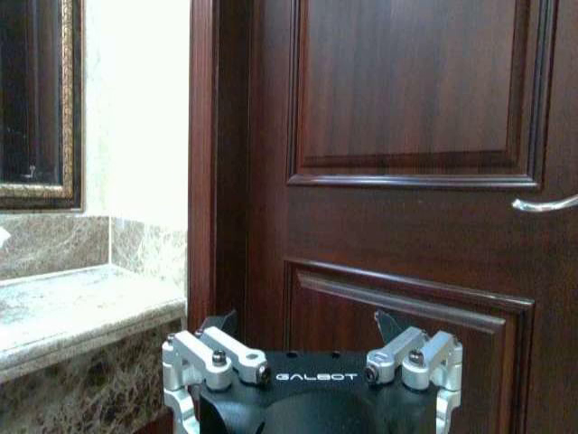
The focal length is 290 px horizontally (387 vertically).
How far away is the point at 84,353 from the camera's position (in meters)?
0.54

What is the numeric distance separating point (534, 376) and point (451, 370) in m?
0.42

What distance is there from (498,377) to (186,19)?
85.4cm

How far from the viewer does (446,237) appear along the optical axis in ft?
1.66

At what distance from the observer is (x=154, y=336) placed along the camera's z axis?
2.137 ft

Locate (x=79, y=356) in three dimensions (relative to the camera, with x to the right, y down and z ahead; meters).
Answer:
(-0.389, 0.187, 0.529)

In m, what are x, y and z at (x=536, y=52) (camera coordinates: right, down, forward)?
(0.362, -0.186, 0.438)

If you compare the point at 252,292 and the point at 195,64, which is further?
the point at 252,292

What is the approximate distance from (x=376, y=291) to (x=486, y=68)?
0.34 m

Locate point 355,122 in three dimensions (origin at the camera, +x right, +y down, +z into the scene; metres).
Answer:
(0.126, -0.147, 0.591)

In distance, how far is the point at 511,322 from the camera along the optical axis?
1.505 ft

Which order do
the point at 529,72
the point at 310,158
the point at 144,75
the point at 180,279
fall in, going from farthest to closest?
1. the point at 144,75
2. the point at 180,279
3. the point at 310,158
4. the point at 529,72

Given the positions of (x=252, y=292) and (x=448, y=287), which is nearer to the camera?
(x=448, y=287)

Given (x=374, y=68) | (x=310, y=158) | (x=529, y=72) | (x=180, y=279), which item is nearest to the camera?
(x=529, y=72)

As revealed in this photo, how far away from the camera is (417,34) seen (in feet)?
1.72

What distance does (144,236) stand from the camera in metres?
0.79

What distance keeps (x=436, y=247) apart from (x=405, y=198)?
0.09 metres

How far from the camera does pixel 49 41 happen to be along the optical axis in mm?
756

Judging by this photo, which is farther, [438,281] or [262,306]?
[262,306]

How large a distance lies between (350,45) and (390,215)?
0.881ft

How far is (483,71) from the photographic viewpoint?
0.47 m

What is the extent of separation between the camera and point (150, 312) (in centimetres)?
62.2

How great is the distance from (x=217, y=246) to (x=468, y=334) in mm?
513
